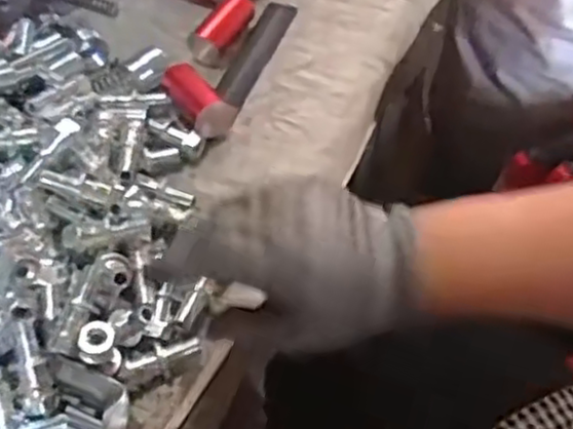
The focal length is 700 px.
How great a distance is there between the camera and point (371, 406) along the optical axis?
759 millimetres

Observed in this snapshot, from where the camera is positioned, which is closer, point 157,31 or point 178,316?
point 178,316

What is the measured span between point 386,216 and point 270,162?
163 millimetres

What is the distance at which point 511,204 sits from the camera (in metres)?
0.379

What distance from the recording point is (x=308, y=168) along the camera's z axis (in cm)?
51.2

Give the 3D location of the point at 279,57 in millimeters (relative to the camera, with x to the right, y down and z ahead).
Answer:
(-6, -129, 586)

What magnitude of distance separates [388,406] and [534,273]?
42.0 centimetres

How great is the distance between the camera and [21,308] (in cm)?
37.8

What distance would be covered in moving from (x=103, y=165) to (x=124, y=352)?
0.419ft

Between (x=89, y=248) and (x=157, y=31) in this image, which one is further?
(x=157, y=31)

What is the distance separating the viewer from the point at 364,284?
336 mm

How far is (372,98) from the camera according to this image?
56.0 cm

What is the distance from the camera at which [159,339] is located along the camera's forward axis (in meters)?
0.414

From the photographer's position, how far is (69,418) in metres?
0.380

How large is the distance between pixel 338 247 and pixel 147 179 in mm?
215

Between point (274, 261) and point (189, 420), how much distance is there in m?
0.129

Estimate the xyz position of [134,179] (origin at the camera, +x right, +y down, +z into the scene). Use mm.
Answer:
(-105, -24, 477)

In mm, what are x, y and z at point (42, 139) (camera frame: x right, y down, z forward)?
(-163, -50, 461)

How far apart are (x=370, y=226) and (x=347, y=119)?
201 millimetres

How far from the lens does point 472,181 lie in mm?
1076
